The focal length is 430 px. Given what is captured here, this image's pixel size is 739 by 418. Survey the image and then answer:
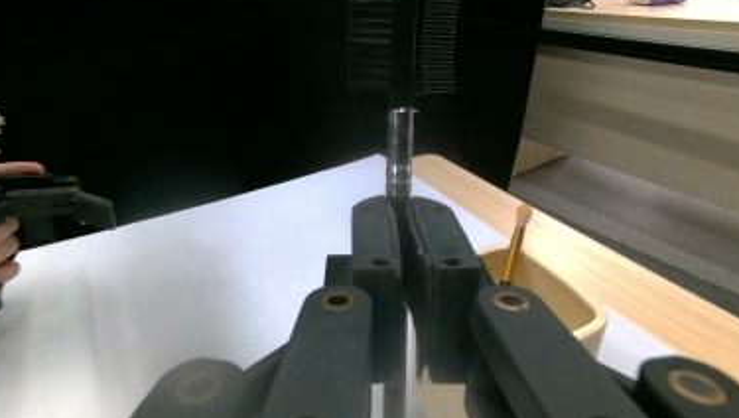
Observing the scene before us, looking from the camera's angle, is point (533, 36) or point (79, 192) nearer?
point (79, 192)

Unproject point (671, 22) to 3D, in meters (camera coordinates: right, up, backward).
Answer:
(0.822, 0.508, -1.172)

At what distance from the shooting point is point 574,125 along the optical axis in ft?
5.115

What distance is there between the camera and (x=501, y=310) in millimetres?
65

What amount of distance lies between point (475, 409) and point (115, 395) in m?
0.349

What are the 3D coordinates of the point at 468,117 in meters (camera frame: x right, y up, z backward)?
(0.286, 0.266, -1.247)

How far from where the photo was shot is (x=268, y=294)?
412 mm

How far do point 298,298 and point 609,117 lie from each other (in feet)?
4.610

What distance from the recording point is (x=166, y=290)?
0.424 m

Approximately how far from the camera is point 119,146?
0.794m

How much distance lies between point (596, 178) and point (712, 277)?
68.0 centimetres

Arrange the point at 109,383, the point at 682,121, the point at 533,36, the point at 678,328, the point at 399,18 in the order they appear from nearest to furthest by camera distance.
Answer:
the point at 399,18 < the point at 109,383 < the point at 678,328 < the point at 533,36 < the point at 682,121

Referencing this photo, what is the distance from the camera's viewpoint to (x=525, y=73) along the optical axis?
4.211ft

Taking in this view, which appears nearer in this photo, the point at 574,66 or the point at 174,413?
the point at 174,413

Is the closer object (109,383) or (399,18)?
(399,18)

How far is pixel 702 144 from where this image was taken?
123.1cm

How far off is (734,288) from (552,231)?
1.188 meters

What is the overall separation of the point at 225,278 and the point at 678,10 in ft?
4.928

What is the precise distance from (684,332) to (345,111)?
0.781 m

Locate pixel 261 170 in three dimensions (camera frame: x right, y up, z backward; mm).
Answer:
(-243, 86, -955)

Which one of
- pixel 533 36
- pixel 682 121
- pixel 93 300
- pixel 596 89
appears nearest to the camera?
pixel 93 300

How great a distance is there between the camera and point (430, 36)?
86 millimetres

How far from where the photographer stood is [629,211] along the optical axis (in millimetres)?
1674
